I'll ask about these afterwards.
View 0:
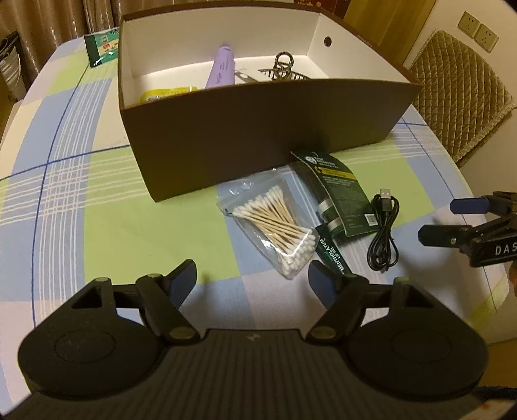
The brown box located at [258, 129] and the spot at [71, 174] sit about 22.8 centimeters from each other.
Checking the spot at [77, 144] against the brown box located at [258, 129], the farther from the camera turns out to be the spot at [77, 144].
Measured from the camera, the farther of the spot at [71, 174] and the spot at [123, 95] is the spot at [71, 174].
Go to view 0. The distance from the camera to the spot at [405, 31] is 63.1 centimeters.
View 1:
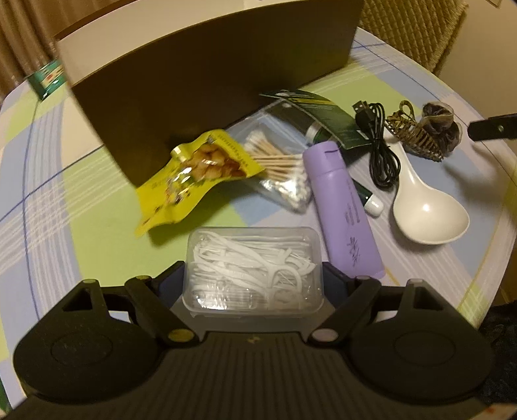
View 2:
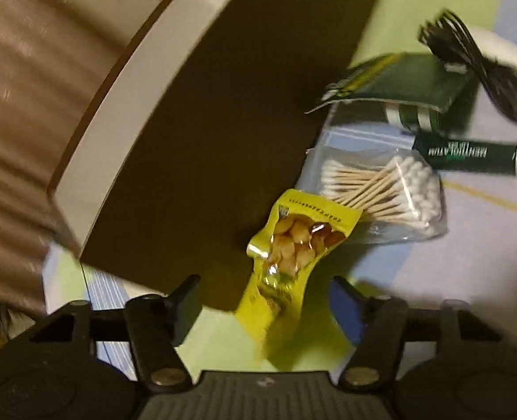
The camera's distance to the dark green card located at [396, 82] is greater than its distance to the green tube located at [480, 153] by 3.2 centimeters.
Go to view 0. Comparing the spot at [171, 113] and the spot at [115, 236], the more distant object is the spot at [115, 236].
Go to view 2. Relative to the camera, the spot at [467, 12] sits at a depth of 18.8 centimeters.
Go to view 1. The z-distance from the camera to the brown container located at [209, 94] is 18.9 centimeters.
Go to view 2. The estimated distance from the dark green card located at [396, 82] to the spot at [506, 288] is 13.1 centimeters.
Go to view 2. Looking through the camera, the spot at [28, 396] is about 4.5 centimeters away.
